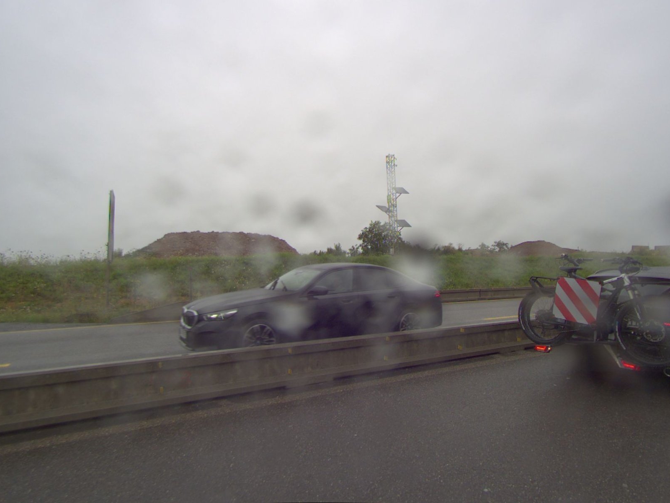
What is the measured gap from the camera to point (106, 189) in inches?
457

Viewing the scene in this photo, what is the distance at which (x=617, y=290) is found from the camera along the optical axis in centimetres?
458

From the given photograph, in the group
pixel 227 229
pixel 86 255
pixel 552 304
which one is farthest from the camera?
pixel 227 229

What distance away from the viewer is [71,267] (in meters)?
17.9

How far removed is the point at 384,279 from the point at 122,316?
7041 millimetres

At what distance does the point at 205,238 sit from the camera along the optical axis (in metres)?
32.0

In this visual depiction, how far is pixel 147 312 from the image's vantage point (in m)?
10.9

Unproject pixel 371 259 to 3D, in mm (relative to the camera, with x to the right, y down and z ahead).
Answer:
(2242, 474, 25715)

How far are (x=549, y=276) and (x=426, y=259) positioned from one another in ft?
76.9

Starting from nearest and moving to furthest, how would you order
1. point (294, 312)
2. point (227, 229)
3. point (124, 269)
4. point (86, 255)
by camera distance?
point (294, 312) → point (124, 269) → point (86, 255) → point (227, 229)

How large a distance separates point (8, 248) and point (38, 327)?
456 inches

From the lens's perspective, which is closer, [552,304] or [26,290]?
[552,304]

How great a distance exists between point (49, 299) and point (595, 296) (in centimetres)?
1756

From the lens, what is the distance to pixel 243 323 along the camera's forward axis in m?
7.14

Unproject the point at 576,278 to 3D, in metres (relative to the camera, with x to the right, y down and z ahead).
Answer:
(2.73, 0.29, 4.75)

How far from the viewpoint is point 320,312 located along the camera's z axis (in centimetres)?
681

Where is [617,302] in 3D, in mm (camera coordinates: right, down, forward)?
(3069, 526, 4582)

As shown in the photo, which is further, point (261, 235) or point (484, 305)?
point (261, 235)

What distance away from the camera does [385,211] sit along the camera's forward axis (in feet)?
134

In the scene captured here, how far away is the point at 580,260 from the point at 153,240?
101 feet

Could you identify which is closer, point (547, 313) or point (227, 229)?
point (547, 313)

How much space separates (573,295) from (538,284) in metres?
0.40

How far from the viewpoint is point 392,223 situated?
41469 millimetres
